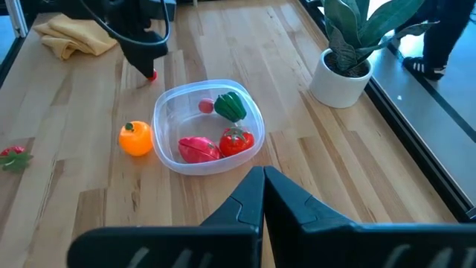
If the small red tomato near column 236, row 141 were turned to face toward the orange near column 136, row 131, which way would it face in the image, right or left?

left

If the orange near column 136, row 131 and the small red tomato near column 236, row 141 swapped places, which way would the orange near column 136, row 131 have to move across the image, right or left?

right

